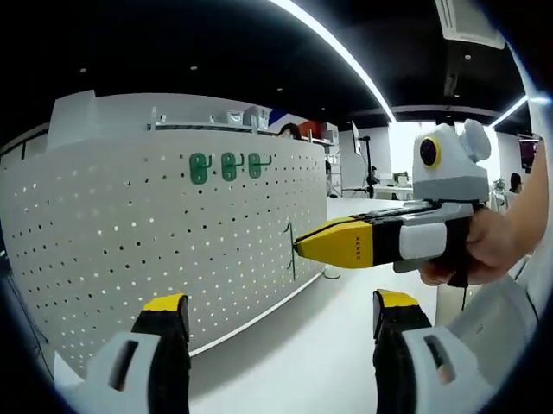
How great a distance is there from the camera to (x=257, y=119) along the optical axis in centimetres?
268.0

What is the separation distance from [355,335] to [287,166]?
371 mm

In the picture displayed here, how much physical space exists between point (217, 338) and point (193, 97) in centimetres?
315.8

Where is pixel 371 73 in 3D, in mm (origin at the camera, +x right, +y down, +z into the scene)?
(1751, -2605, 2405)

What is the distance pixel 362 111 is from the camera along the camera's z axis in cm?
418.2

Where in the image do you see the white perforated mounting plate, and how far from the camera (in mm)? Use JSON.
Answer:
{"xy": [155, 250], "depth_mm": 199}

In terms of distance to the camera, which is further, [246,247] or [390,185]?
[390,185]

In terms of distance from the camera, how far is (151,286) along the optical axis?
0.632 ft

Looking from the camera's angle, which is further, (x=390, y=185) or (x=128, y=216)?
(x=390, y=185)

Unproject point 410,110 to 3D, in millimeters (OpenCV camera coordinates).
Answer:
(3707, -2812, 3553)

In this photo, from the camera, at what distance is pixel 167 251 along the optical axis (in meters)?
0.21

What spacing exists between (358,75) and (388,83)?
4.178 feet

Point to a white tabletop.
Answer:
(293, 371)

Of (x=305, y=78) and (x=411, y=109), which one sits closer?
(x=305, y=78)

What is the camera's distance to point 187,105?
2.26 meters

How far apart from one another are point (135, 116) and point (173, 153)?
2.67 meters

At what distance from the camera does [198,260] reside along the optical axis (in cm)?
24.7

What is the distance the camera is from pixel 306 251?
0.11 metres

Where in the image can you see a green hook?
(291, 251)

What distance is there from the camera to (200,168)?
0.24 meters
